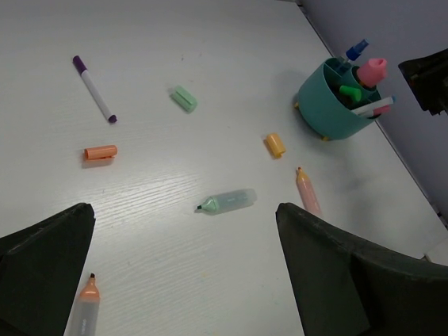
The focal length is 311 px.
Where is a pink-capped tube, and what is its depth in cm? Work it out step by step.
Pixel: (372, 69)
Endpoints: (366, 62), (380, 82)
Apparent size = sqrt((380 - 366)**2 + (82 - 62)**2) = 24 px
Real size ~ 4.1 cm
Depth = focal length * real size / apparent size = 311 * 4.1 / 24 = 53.1 cm
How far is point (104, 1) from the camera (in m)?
0.549
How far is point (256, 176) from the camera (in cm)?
51.0
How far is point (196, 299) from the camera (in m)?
0.383
